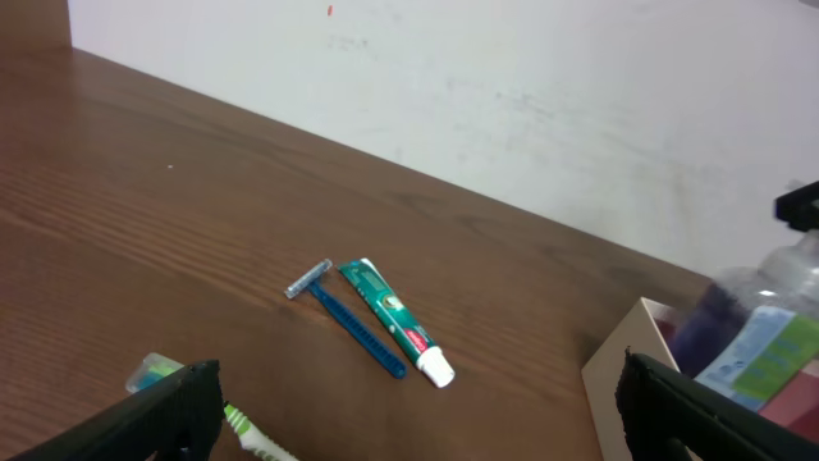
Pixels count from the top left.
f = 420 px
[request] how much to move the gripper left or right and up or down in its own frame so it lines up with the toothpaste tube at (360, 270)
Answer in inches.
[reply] left: 1.9 in and down: 4.8 in
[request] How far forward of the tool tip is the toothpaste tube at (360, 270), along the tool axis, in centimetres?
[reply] 24.6 cm
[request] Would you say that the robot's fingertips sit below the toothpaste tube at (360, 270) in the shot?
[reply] yes
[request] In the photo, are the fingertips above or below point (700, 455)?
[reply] above
